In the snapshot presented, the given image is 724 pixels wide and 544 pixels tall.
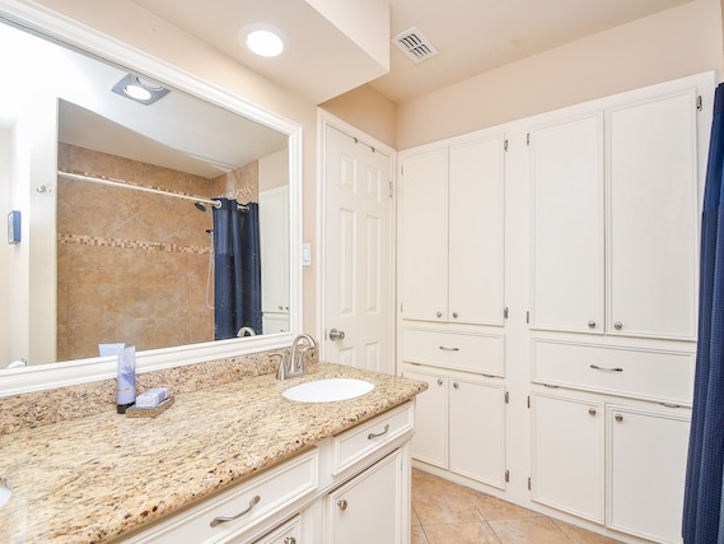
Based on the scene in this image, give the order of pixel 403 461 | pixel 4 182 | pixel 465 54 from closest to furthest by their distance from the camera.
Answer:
1. pixel 4 182
2. pixel 403 461
3. pixel 465 54

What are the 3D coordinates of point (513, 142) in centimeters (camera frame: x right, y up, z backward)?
(91, 77, -203)

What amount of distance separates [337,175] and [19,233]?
1.40 metres

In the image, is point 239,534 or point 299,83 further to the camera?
point 299,83

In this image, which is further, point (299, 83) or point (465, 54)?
point (465, 54)

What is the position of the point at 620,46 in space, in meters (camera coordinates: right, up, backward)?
(1.36, 1.19, -1.78)

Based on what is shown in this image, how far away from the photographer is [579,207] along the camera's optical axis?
1808 mm

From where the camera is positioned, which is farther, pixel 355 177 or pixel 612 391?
pixel 355 177

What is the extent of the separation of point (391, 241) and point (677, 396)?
1.74 m

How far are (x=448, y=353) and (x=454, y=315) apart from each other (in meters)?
0.26

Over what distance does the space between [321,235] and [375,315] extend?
0.72 meters

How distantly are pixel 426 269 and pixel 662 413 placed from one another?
1.42 m

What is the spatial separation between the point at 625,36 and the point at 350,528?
260 cm

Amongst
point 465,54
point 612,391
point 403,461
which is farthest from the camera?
point 465,54

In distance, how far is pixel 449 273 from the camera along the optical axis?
227 cm

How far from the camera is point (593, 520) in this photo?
1730 mm

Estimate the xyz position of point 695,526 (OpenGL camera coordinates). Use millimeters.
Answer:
(1196, -911, -1205)

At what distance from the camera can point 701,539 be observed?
1155mm

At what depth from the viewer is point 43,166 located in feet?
3.52

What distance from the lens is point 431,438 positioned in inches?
91.5

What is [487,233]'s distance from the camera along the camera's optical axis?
6.93ft

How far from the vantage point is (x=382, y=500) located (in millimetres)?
1294

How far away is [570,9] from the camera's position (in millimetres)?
1689
